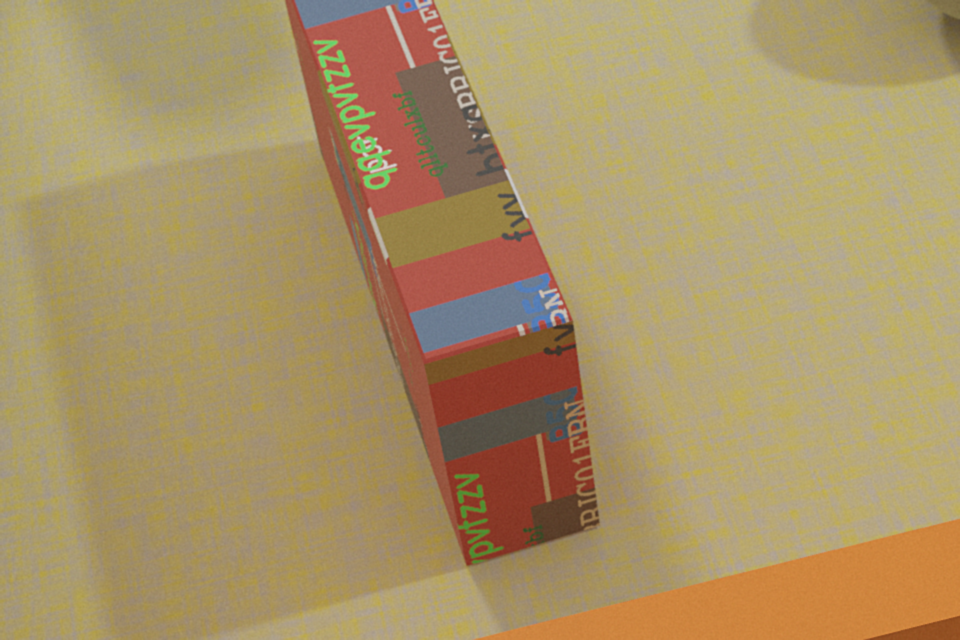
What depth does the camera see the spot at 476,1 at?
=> It's about 74.8 centimeters away.
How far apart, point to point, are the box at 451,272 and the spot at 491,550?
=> Looks like 8.4 centimeters.
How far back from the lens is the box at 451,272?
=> It's roughly 54.9 centimeters from the lens.
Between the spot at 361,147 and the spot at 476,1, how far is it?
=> Straight line: 17.8 centimeters.
